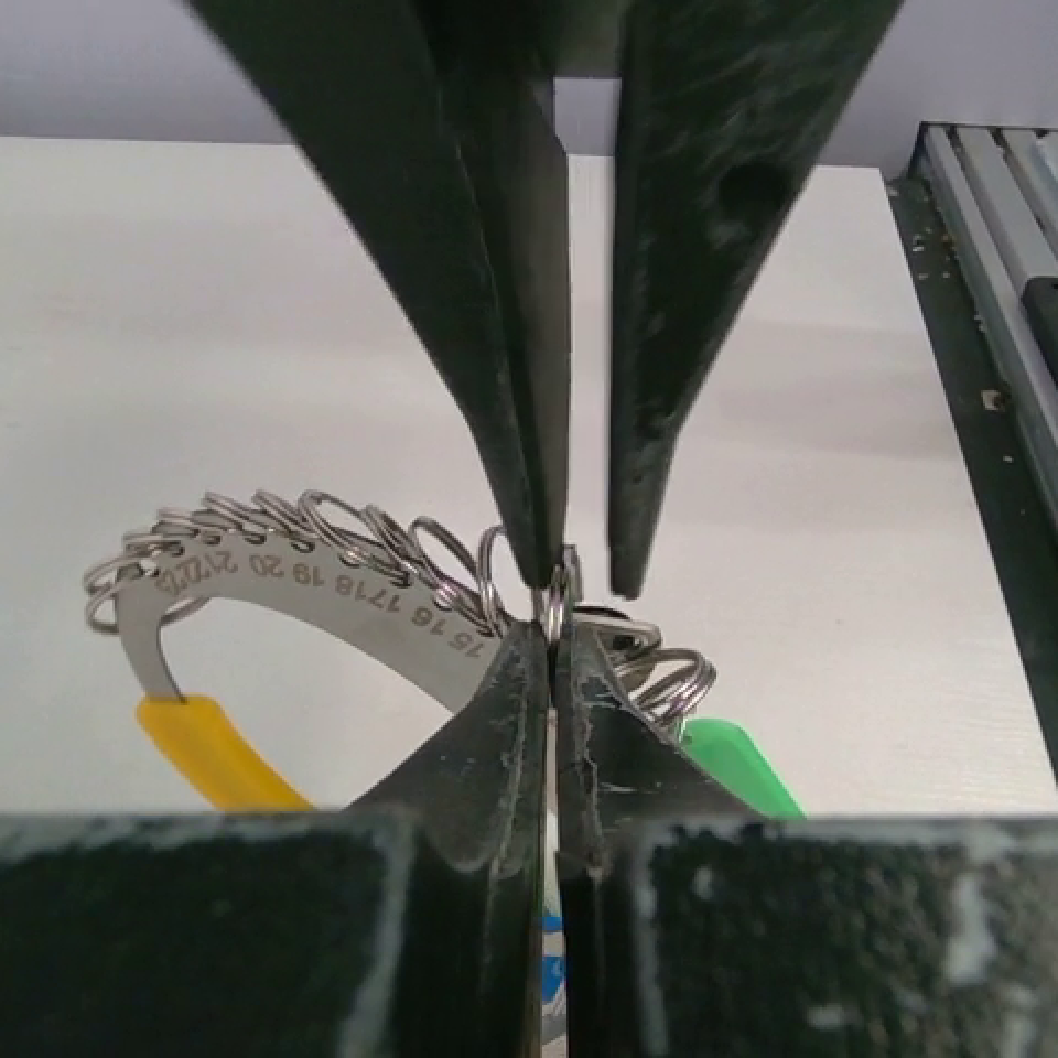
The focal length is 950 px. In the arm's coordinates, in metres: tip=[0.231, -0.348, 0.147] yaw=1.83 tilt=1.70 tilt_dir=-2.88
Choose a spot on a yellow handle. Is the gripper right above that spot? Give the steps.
Yellow handle: at (192, 732)
Where the gripper would land: (553, 647)
Offset right in the image: about -0.074 m
Offset up in the image: about 0.015 m (measured in the arm's xy plane; from this camera angle, the point appears below the landing spot)
Image right, in the arm's axes = (cos(yaw), sin(yaw)) = (cos(1.83), sin(1.83)) = (-0.256, 0.967)
Image up, in the arm's axes = (-sin(yaw), cos(yaw)) = (-0.967, -0.256)
Move = offset right * image right + offset up * image up = -0.074 * (-0.256, 0.967) + 0.015 * (-0.967, -0.256) = (0.004, -0.075) m
New position = tip + move = (0.231, -0.348) + (0.004, -0.075) = (0.235, -0.423) m
Length of the move = sqrt(0.004^2 + (-0.075)^2) = 0.075 m
Lined up (within 0.02 m)? 0.075 >= 0.02, so no
